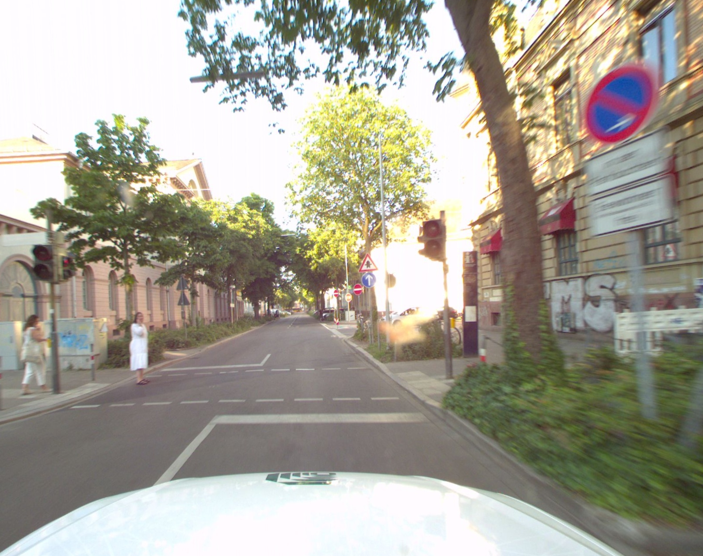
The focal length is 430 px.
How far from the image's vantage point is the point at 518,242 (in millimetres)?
5355

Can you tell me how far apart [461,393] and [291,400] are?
9.27ft

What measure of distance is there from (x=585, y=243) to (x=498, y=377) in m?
9.83

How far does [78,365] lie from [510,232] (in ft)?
39.1

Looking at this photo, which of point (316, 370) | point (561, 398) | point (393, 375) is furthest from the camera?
point (316, 370)

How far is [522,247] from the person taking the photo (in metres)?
5.34

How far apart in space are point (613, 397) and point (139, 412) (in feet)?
20.6

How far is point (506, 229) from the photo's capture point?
5.47 m

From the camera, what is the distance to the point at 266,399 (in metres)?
7.25

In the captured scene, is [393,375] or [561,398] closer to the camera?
[561,398]

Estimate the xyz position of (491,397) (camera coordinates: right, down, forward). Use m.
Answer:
(1.63, 1.43, 5.30)

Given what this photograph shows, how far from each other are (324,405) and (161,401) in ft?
10.1

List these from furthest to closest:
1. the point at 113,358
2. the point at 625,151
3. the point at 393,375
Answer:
1. the point at 113,358
2. the point at 393,375
3. the point at 625,151

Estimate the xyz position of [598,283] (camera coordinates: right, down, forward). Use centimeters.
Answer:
(691, 22, 1331)

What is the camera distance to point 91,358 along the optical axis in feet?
37.8

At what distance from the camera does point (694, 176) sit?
10.4 metres

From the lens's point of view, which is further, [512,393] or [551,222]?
[551,222]

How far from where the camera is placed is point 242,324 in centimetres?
3531

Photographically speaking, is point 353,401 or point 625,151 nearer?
point 625,151

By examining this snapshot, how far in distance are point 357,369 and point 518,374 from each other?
6415 millimetres

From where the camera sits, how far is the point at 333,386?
28.2 feet

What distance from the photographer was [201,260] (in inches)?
859

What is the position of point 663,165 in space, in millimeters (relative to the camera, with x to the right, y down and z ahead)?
(2196, -780, 3475)
